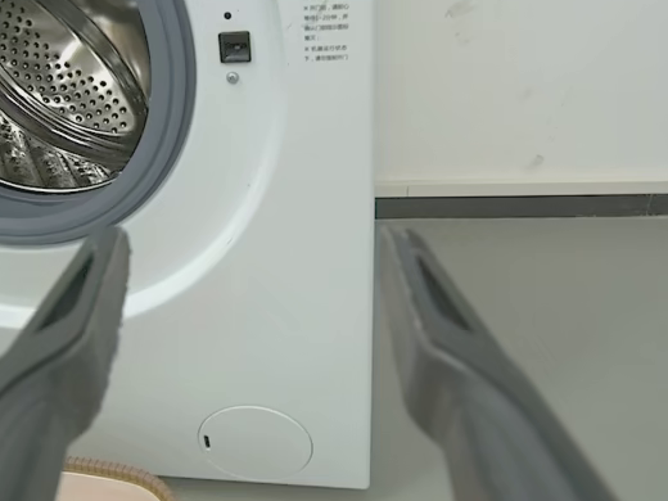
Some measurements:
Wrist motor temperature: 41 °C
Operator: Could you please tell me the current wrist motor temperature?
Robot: 41 °C
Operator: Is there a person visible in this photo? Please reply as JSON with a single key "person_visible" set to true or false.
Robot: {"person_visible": false}
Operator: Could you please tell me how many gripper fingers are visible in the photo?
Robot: Two fingers
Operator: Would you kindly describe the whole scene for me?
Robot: A white front-loading washing machine with a perforated metal drum stands on a grey floor, beside a white wall with a dark strip along its base. Two grey gripper fingers reach in from the lower part of the view, and part of a pinkish object with a tan ribbed rim shows at the bottom left.
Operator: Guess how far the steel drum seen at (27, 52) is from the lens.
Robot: 76.1 cm or so.
